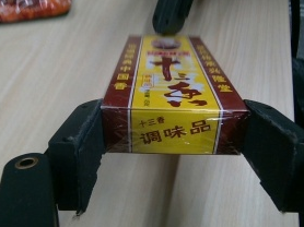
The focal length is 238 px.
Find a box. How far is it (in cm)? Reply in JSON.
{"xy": [174, 98], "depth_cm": 9.2}
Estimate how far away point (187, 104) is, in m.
0.09
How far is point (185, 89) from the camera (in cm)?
9.8
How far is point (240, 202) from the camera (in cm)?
14.8
